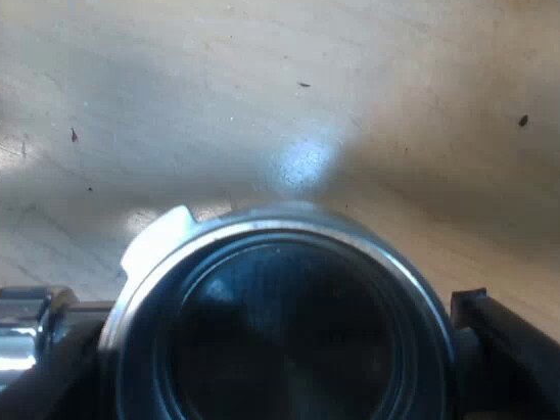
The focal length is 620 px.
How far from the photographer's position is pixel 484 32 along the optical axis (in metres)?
0.238

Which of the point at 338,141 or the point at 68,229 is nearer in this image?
the point at 338,141

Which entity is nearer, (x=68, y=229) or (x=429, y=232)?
(x=429, y=232)

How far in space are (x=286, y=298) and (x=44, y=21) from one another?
21.0cm

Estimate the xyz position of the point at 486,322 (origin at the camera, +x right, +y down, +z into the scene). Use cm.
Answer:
(3.3, 1.8, 10.2)

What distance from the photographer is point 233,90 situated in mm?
258

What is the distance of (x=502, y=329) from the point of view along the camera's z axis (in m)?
0.098

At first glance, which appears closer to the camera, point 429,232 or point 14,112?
point 429,232

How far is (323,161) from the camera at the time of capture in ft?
0.839

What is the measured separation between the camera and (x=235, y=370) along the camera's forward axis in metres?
0.114

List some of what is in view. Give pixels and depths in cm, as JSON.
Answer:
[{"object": "holder", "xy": [279, 342], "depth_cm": 11.3}]

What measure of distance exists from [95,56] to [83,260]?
9.0 centimetres

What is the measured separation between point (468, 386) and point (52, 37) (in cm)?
23.5

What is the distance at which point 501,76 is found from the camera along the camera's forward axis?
0.783 ft

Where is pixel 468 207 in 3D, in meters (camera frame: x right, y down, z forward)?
(0.074, -0.001, 0.248)

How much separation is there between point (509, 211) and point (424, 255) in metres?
0.037

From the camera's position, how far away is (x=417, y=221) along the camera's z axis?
0.827 feet

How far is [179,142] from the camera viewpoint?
266mm
